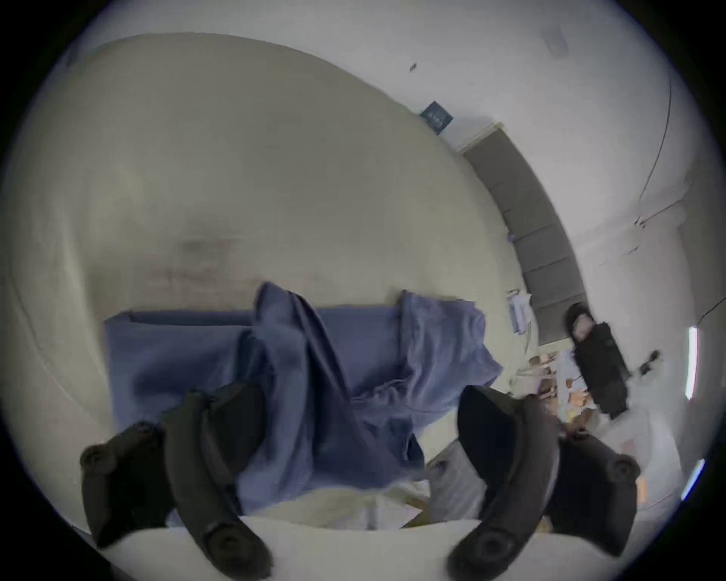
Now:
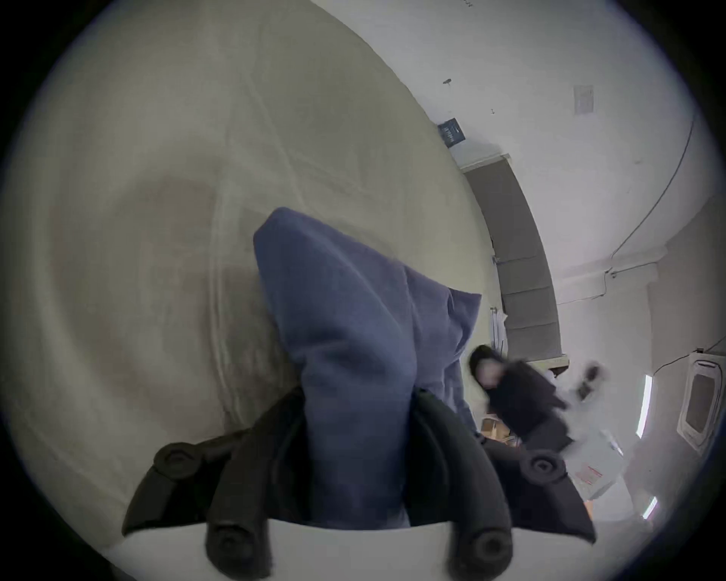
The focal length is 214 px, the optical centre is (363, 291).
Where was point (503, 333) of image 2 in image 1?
[529, 313]
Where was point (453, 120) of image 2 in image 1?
[434, 104]
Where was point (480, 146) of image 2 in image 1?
[471, 122]
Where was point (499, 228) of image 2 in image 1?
[508, 203]
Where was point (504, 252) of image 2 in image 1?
[518, 227]
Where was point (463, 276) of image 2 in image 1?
[454, 272]
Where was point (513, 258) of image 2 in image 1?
[528, 232]
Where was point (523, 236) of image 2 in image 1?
[534, 206]
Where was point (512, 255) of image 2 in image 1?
[527, 229]
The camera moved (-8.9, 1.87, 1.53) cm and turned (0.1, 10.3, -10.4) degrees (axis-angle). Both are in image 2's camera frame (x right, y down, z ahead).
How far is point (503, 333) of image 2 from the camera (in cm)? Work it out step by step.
Same point in image 1: (529, 313)
Lens distortion: too large to triangulate
Depth by eye: about 78.1 cm
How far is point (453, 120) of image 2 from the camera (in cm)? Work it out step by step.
Same point in image 1: (434, 104)
Lens distortion: too large to triangulate
Depth by eye: about 81.7 cm
